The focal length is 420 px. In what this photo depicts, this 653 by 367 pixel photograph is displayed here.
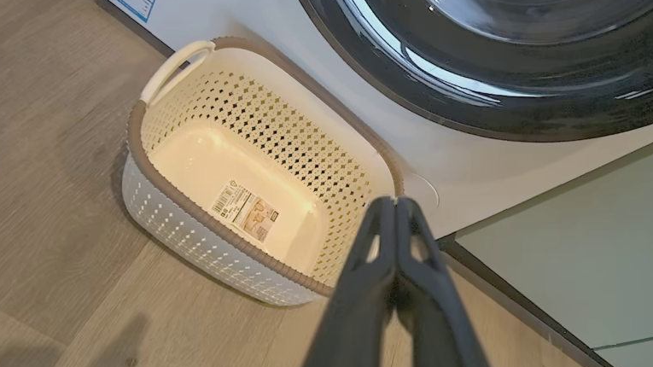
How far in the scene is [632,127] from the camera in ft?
1.133

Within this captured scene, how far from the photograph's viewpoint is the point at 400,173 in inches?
20.72

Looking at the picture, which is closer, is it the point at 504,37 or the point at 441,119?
the point at 504,37

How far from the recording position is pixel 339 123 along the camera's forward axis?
0.528 meters

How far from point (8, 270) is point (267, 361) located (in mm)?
259

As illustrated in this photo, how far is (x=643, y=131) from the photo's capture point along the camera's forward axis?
0.386m

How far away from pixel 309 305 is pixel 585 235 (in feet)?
1.242

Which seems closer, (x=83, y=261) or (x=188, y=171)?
(x=83, y=261)

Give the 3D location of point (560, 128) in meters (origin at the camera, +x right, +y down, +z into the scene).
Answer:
(0.232, -0.053, 0.382)

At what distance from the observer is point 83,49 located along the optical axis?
1.763 feet

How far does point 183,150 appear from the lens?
54.3 cm

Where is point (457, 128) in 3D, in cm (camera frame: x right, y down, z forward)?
(14.1, -5.9, 43.5)

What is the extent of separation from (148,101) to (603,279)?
63.8 centimetres

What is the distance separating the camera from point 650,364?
27.96 inches

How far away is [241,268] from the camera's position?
42.7 cm

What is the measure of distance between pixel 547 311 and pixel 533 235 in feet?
0.728

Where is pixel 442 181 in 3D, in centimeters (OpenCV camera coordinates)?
(15.7, -0.2, 55.3)

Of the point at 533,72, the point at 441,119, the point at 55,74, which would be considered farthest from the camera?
the point at 55,74

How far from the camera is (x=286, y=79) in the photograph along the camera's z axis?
1.660ft

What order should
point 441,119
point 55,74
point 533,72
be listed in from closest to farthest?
point 533,72 → point 441,119 → point 55,74

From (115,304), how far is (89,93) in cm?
24.3

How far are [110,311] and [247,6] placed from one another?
0.339 meters
